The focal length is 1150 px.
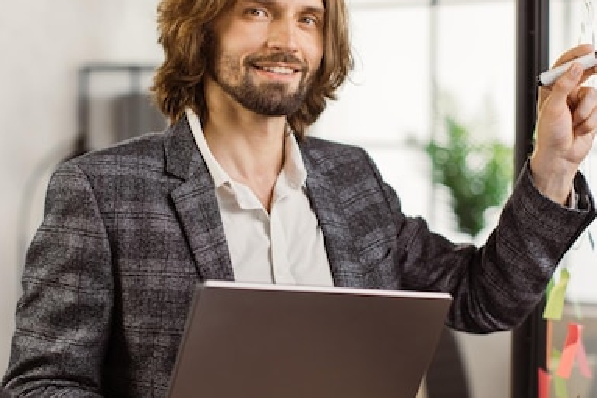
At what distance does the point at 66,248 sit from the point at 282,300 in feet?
1.59

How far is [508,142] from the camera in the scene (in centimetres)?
509

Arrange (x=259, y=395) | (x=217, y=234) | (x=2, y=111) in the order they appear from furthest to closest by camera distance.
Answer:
(x=2, y=111) > (x=217, y=234) > (x=259, y=395)

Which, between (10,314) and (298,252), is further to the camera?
(10,314)

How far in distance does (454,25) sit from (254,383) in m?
4.24

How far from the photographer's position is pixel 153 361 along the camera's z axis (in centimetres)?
163

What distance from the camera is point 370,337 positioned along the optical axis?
1.34 meters

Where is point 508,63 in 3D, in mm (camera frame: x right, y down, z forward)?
(951, -613, 5230)

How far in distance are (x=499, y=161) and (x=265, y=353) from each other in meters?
3.76

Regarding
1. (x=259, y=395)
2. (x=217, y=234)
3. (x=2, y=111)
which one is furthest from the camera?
(x=2, y=111)

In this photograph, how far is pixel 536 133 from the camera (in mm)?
1705

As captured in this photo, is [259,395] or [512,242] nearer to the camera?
[259,395]

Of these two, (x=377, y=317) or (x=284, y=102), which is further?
(x=284, y=102)

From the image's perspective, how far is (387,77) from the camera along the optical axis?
5.52m

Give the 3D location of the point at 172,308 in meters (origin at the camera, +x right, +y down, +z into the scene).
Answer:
(-0.18, 0.16, 1.64)

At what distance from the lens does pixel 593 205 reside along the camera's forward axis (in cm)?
171

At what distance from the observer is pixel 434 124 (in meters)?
5.22

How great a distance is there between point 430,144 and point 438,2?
75 cm

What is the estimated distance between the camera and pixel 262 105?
1.73 metres

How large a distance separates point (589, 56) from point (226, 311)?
25.8 inches

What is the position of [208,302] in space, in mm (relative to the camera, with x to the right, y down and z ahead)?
(-96, 109, 1222)

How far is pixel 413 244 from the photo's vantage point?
190cm

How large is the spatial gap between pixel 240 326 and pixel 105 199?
0.48 m
